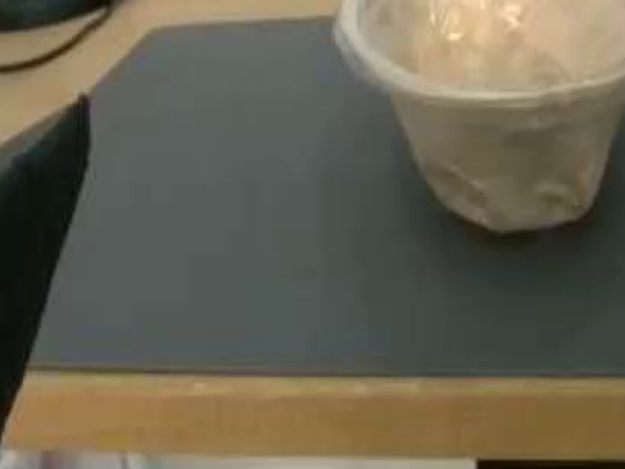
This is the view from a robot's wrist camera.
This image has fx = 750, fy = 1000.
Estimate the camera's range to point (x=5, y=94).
Roughly 56.2 centimeters from the viewpoint.
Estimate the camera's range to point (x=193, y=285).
Roughly 33.3 centimeters from the viewpoint.
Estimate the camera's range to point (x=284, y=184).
Roughly 39.2 centimeters from the viewpoint.
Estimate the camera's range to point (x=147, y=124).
Roughly 47.8 centimeters from the viewpoint.
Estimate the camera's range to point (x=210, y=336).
Roughly 30.3 centimeters from the viewpoint.
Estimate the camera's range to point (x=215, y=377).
Roughly 28.8 centimeters from the viewpoint.
